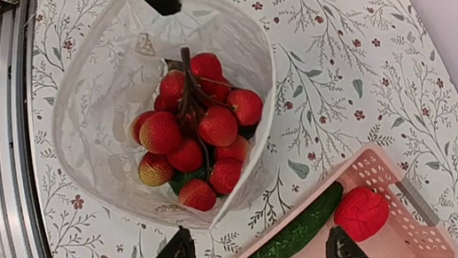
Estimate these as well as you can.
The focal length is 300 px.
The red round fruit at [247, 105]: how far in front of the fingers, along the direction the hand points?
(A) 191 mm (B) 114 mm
(A)

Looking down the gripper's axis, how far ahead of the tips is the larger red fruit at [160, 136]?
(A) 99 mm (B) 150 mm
(B)

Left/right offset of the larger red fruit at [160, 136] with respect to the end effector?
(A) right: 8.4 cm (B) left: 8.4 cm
(B)

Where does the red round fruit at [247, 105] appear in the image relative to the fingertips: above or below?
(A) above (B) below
(A)

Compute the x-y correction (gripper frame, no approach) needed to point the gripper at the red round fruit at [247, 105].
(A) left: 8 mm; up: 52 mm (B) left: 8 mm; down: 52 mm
(B)

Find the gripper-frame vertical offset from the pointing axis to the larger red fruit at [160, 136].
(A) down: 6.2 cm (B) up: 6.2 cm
(A)

